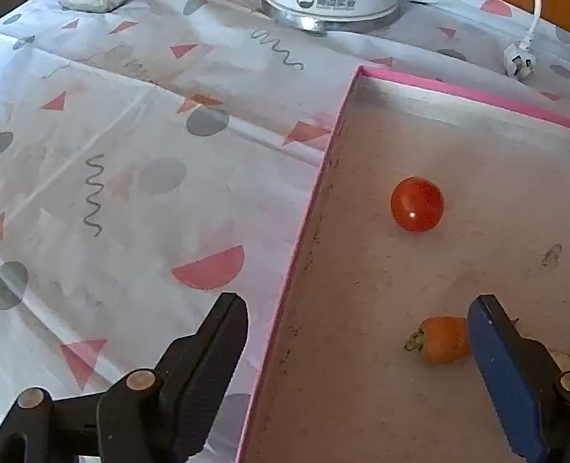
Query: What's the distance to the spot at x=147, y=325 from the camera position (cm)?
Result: 18.3 cm from the camera.
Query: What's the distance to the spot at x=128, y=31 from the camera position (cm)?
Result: 36.3 cm from the camera.
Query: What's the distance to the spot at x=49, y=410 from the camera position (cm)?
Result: 6.9 cm from the camera.
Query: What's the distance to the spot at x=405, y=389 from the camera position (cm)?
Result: 16.3 cm from the camera.
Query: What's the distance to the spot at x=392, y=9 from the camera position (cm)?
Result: 36.3 cm from the camera.
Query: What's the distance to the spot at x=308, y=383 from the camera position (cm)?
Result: 16.6 cm from the camera.
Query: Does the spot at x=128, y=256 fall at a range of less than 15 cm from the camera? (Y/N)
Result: N
